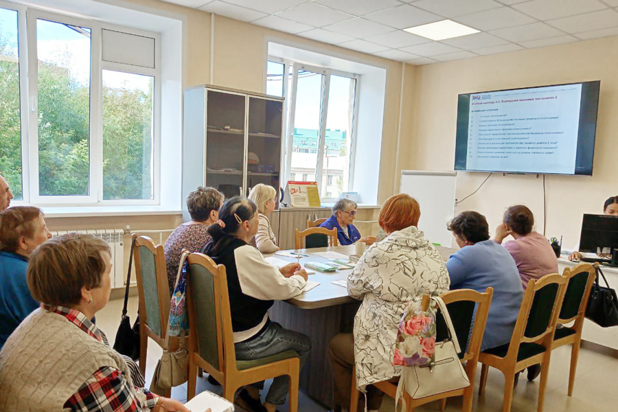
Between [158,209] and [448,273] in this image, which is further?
[158,209]

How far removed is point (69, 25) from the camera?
407cm

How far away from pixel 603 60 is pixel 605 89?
0.30 m

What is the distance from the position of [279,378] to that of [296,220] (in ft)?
8.66

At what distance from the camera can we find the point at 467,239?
2.55 m

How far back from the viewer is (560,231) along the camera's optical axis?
16.0 feet

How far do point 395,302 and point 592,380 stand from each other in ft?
6.89

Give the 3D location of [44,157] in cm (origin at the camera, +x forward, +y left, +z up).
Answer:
(407, 242, 44)

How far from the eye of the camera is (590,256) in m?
3.70

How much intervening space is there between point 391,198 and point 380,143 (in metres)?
3.96

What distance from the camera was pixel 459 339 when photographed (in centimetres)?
209

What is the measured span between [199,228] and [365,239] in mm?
1474

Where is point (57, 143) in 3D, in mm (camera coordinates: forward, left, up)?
(4117, 2338, 584)

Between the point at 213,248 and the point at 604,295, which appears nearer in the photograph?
the point at 213,248

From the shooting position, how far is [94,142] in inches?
168

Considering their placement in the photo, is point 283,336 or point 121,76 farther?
point 121,76

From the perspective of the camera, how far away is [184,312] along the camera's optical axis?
2102mm

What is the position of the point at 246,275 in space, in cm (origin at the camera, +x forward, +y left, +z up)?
(204, 29, -32)

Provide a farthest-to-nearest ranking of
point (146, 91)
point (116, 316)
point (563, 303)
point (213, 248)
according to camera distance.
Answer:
point (146, 91) > point (116, 316) > point (563, 303) > point (213, 248)

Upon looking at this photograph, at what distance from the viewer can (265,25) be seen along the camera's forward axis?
4.68 m

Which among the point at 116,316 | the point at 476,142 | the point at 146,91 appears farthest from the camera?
the point at 476,142

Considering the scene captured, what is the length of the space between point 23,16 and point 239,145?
213cm

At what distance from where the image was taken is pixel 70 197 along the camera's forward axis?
4203 millimetres
